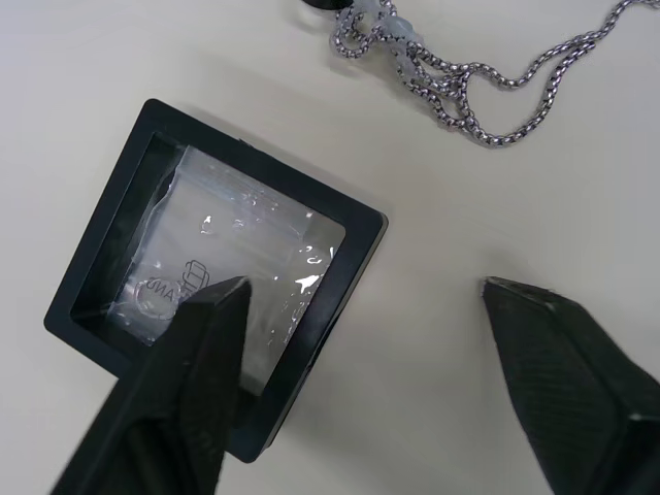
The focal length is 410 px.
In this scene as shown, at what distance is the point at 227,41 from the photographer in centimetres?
12.0

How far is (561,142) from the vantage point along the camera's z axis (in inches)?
3.95

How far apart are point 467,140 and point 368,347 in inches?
2.36

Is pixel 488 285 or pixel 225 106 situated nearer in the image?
pixel 488 285

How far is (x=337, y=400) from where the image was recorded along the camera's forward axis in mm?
110

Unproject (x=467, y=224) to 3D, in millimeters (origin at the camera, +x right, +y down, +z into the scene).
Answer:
(36, -6, 105)

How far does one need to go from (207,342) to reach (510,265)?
75mm

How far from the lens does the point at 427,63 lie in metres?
0.104

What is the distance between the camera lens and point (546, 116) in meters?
0.101

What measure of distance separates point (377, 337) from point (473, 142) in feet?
0.186

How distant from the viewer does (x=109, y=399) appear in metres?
0.061

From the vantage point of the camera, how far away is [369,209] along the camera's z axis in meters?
0.094

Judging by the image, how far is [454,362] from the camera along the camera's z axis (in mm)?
104

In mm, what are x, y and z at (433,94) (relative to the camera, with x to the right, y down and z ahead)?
(27, -40, 106)

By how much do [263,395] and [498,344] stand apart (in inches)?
2.24

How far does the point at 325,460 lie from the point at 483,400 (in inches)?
1.77

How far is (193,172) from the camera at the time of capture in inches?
4.53

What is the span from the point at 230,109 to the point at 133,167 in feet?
0.106

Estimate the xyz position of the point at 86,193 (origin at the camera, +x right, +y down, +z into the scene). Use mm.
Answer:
(-79, -18, 131)
